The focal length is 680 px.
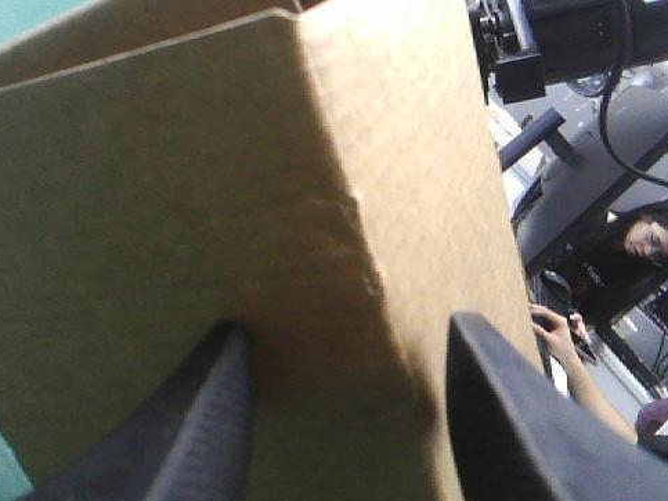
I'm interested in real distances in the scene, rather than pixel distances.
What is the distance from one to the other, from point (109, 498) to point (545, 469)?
1.74 inches

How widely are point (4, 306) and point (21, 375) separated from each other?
17 millimetres

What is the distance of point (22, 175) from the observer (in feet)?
0.38

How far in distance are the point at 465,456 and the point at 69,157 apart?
7.8cm

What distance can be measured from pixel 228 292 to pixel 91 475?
0.04 meters

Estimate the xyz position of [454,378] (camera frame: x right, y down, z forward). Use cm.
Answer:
(1.9, 2.1, 11.3)

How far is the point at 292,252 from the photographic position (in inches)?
4.16

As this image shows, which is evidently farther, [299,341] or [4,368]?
[4,368]

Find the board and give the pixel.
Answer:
[180, 194]

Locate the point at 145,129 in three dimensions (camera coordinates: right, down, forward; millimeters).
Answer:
(-28, -18, 103)

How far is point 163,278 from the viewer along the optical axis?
4.59 inches

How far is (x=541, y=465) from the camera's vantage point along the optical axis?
75 millimetres

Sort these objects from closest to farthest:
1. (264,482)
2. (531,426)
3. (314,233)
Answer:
(531,426) < (314,233) < (264,482)

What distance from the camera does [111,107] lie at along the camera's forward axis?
0.10 meters

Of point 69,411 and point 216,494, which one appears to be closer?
point 216,494

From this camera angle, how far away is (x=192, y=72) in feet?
0.31

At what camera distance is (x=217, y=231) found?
108 millimetres

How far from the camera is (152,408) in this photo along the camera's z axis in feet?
0.29
